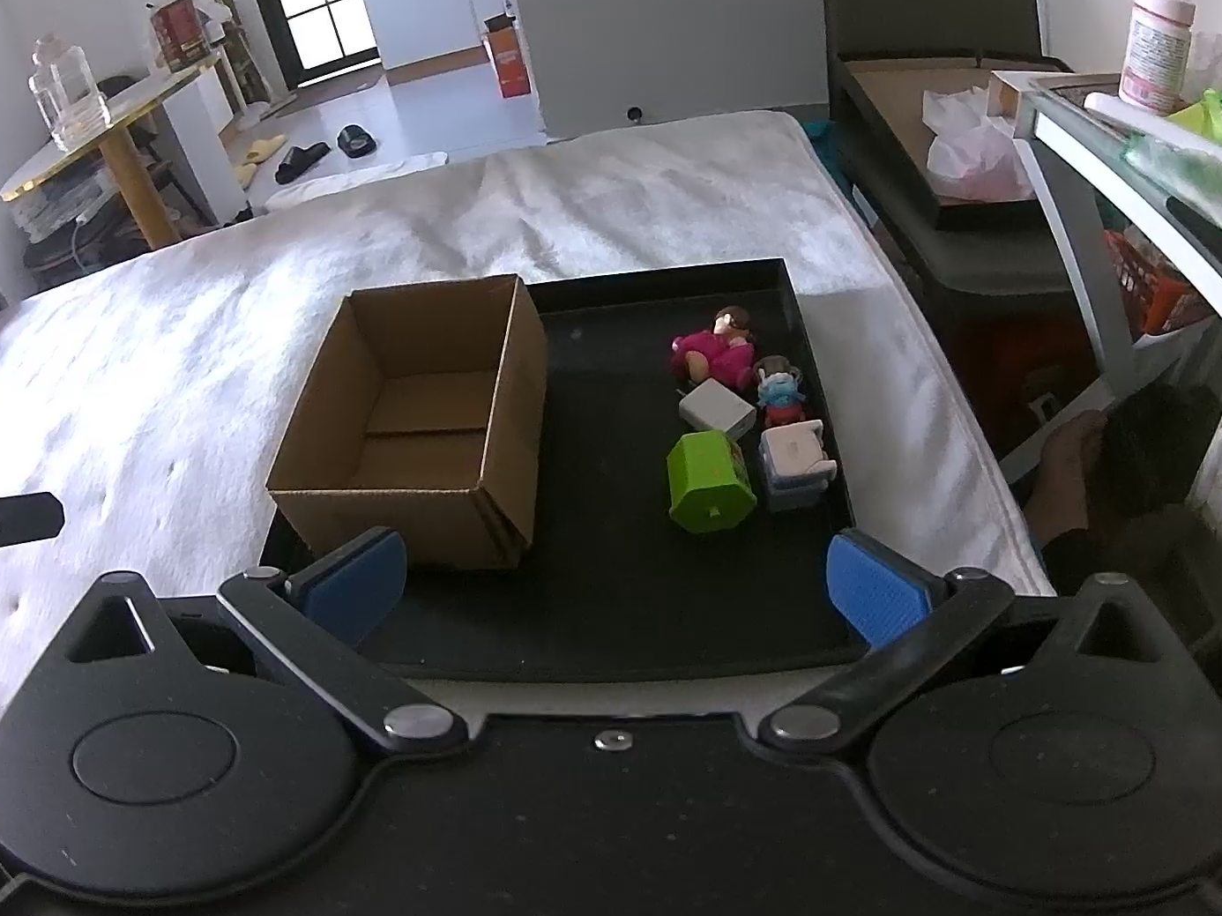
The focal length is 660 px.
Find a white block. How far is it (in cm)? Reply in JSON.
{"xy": [711, 407], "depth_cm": 47.7}
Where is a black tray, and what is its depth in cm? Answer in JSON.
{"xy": [613, 594], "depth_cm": 40.1}
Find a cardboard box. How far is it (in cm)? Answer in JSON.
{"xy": [417, 419], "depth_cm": 52.0}
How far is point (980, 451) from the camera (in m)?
0.416
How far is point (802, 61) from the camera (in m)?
1.707
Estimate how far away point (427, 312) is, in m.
0.511
